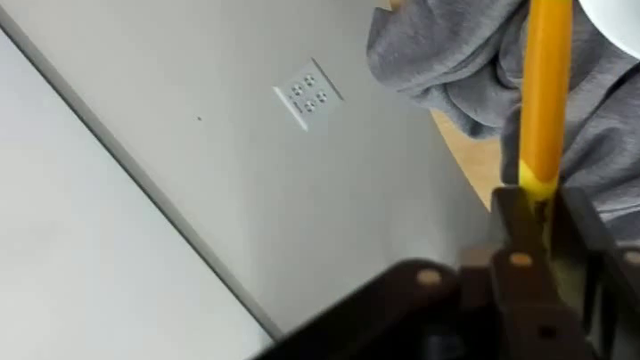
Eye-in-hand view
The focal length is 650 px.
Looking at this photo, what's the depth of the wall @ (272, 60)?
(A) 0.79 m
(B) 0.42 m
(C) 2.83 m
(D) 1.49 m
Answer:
D
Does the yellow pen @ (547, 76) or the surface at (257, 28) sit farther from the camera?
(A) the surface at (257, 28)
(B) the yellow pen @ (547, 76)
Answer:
A
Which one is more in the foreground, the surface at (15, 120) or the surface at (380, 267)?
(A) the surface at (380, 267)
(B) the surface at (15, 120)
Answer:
B
